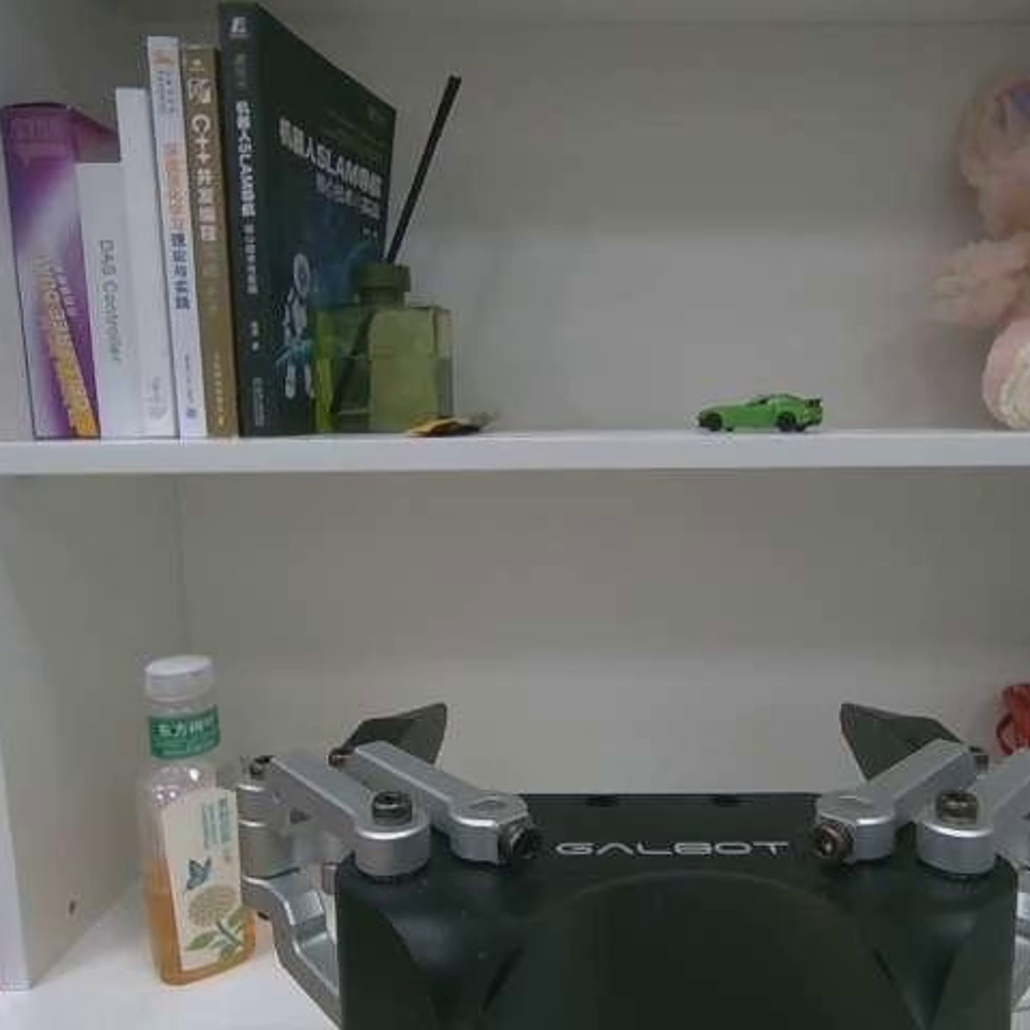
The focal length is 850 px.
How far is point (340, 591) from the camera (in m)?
0.736
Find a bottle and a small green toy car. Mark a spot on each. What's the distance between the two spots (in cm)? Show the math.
Bottle: at (192, 863), depth ≈ 52.4 cm
Small green toy car: at (786, 413), depth ≈ 53.9 cm
Gap in the image plane ≈ 46.9 cm
Depth gap = 53.9 - 52.4 = 1.5 cm
Straight-line distance = sqrt(gap in the image plane^2 + depth gap^2) = sqrt(46.9^2 + 1.5^2) = 46.9 cm
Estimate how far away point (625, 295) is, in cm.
70.3
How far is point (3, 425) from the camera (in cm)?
51.1
